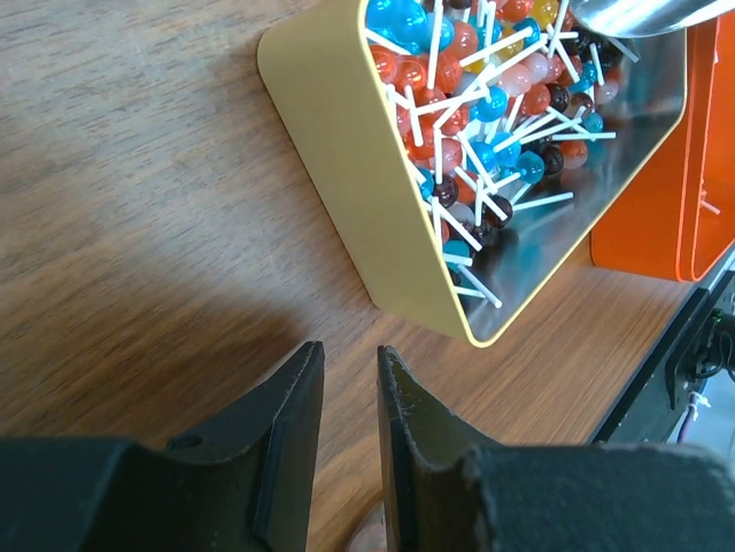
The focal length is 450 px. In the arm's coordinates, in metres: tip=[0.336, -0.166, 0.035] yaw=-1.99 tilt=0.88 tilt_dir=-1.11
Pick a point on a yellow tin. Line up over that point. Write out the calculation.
Yellow tin: pixel (345, 171)
Where the gripper would land: (310, 333)
Offset right in the image ≈ -0.003 m
Offset up in the image ≈ 0.058 m
Image right, in the arm's axes = (cos(yaw), sin(yaw)) = (cos(-1.99), sin(-1.99)) = (-0.407, -0.913)
Image up, in the arm's axes = (-sin(yaw), cos(yaw)) = (0.913, -0.407)
Move = offset right * image right + offset up * image up = -0.003 * (-0.407, -0.913) + 0.058 * (0.913, -0.407) = (0.054, -0.021) m
Target = tip + move = (0.336, -0.166) + (0.054, -0.021) = (0.390, -0.187) m
Length of the move = sqrt(0.054^2 + (-0.021)^2) = 0.058 m
Lined up to begin with (within 0.02 m)? 0.058 >= 0.02, so no
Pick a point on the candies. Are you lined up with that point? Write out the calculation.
Candies: pixel (481, 104)
Where the gripper would land: (310, 333)
Offset right in the image ≈ 0.076 m
Offset up in the image ≈ 0.087 m
Image right, in the arm's axes = (cos(yaw), sin(yaw)) = (cos(-1.99), sin(-1.99)) = (-0.407, -0.913)
Image up, in the arm's axes = (-sin(yaw), cos(yaw)) = (0.913, -0.407)
Move = offset right * image right + offset up * image up = 0.076 * (-0.407, -0.913) + 0.087 * (0.913, -0.407) = (0.048, -0.105) m
Target = tip + move = (0.336, -0.166) + (0.048, -0.105) = (0.384, -0.271) m
Length of the move = sqrt(0.048^2 + (-0.105)^2) = 0.115 m
Lined up (within 0.02 m)? 0.115 >= 0.02, so no
